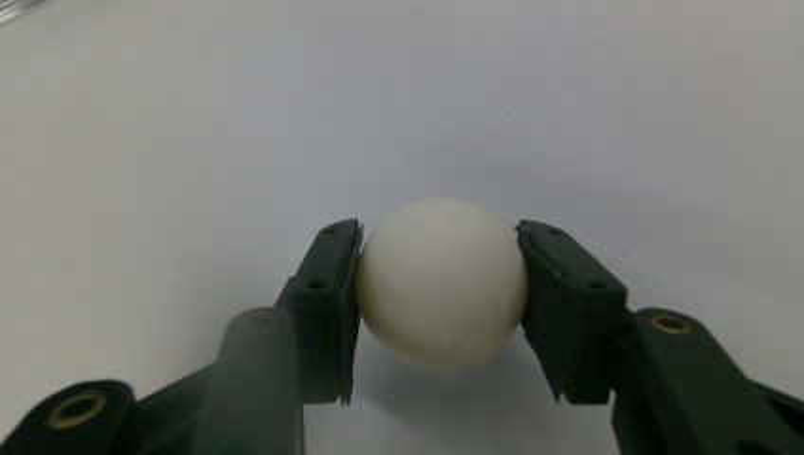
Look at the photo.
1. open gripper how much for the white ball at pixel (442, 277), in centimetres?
approx. 3.4 centimetres
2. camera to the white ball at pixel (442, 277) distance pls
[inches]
approx. 3.0 inches
